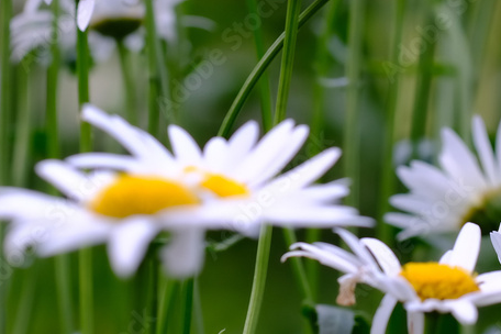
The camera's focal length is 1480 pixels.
Tell me the actual length of the yellow pollen disc at (x=141, y=197). Give it in inches. Answer in JSON.
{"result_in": 0.6}

